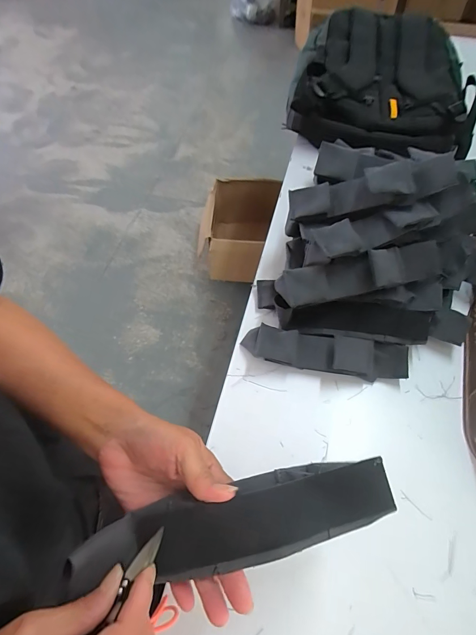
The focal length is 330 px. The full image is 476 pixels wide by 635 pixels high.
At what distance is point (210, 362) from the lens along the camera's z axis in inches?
52.33

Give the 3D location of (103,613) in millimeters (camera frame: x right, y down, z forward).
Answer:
(-82, 179, 189)

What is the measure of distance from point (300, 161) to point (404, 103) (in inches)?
9.00

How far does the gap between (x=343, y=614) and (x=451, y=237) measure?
17.11 inches

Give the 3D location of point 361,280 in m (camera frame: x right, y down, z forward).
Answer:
(0.159, -0.044, 0.421)

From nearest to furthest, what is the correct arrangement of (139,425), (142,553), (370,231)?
(142,553) → (139,425) → (370,231)

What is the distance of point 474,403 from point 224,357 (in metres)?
1.006

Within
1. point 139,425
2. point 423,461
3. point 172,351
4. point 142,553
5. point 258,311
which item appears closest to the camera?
point 142,553

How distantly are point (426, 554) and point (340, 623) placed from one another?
110 millimetres

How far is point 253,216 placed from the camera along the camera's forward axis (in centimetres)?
175.1

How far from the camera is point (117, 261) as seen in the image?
178.7cm

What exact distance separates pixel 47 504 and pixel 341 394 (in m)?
0.319

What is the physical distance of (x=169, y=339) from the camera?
1.442 m

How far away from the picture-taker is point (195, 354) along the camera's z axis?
53.97 inches

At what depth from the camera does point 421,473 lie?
34.2 cm

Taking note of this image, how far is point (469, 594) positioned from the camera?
0.899 ft

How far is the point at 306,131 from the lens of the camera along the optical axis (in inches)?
28.67

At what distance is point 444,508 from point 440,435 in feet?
0.268

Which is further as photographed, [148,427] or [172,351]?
[172,351]

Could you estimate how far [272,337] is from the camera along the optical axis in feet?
1.386

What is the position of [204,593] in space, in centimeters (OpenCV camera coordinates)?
(-2.2, 18.4, 20.3)

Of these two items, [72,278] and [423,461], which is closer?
[423,461]

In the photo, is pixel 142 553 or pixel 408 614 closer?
pixel 142 553
